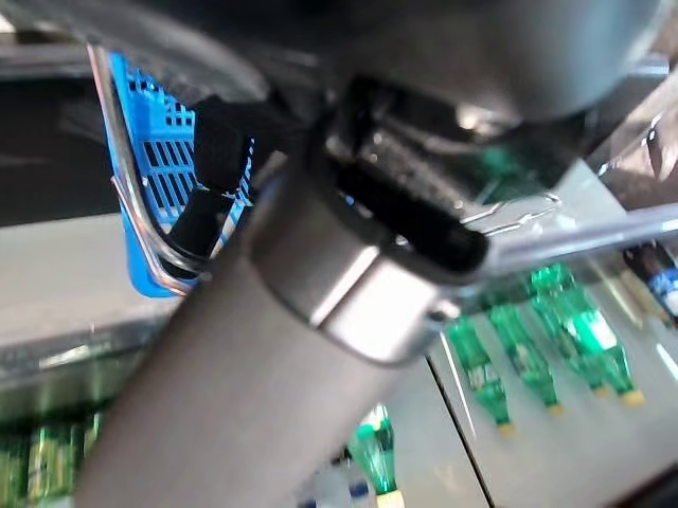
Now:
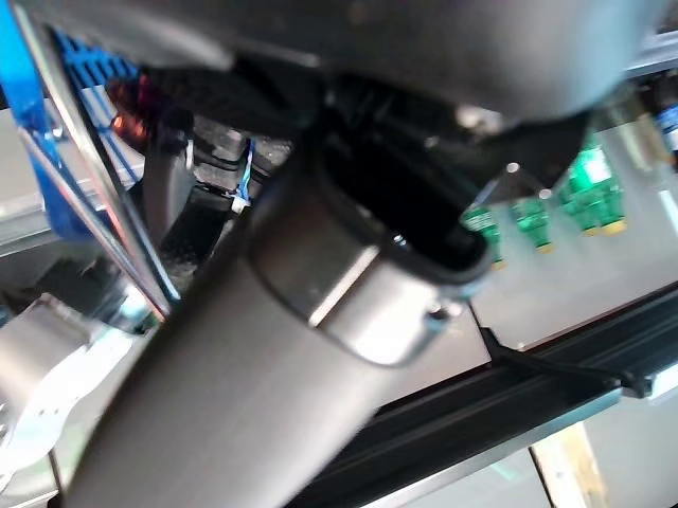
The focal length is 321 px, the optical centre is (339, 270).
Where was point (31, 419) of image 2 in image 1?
out of view
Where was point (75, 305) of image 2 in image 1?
out of view
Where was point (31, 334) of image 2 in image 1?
out of view
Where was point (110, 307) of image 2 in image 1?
out of view
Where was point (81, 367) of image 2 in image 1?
out of view
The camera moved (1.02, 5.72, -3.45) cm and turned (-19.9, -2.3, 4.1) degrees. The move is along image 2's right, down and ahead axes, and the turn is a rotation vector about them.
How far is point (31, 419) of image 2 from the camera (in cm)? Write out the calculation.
In image 1: out of view, so can't triangulate
Depth ≈ 17.9 cm
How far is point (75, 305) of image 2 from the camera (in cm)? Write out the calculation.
In image 1: out of view, so can't triangulate
Depth ≈ 19.1 cm
